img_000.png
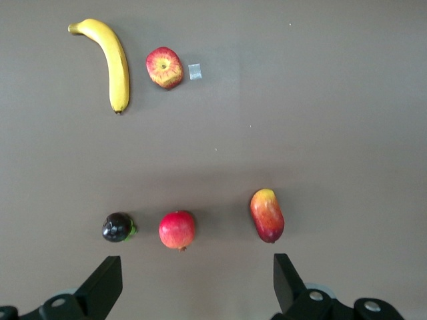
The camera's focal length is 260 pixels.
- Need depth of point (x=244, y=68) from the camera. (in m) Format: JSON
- {"value_m": 0.536}
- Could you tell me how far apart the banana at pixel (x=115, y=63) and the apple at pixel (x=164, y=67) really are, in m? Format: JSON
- {"value_m": 0.099}
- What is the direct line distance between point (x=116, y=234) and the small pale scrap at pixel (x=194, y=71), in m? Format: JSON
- {"value_m": 0.381}
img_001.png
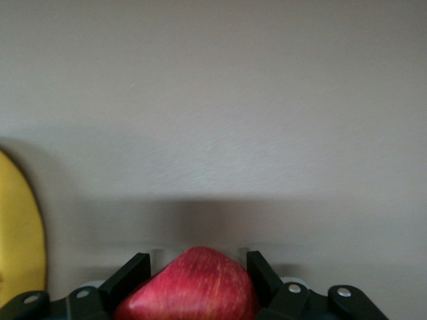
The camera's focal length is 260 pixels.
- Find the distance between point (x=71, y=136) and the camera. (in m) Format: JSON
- {"value_m": 0.172}
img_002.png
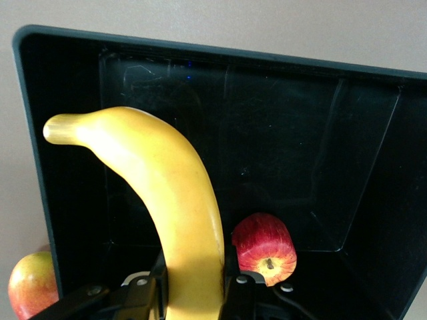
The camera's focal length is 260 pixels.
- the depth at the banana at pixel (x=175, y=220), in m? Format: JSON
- {"value_m": 0.119}
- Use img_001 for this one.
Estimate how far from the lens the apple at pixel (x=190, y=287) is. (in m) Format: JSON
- {"value_m": 0.101}
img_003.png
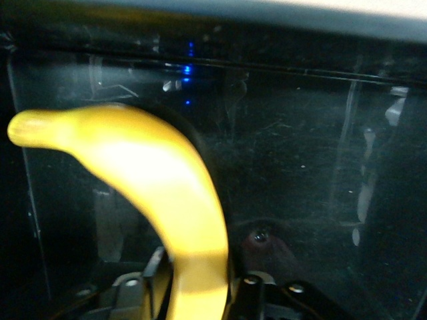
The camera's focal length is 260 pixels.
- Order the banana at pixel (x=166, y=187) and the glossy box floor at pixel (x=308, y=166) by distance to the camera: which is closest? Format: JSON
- {"value": "banana"}
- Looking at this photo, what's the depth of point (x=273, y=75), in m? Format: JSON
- {"value_m": 0.145}
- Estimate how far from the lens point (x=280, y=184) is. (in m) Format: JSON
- {"value_m": 0.170}
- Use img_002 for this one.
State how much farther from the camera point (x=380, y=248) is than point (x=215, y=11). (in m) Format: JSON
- {"value_m": 0.054}
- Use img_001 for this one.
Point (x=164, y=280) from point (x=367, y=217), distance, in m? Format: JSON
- {"value_m": 0.132}
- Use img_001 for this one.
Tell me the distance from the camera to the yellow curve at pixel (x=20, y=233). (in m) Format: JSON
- {"value_m": 0.143}
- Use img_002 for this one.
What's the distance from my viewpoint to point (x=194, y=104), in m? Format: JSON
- {"value_m": 0.255}
